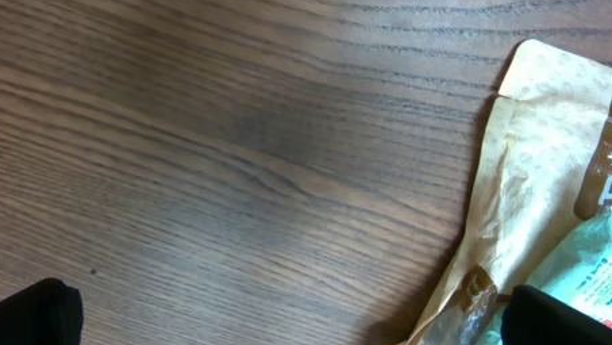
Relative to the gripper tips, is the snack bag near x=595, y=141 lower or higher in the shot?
Higher
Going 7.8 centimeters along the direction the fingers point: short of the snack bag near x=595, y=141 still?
Yes
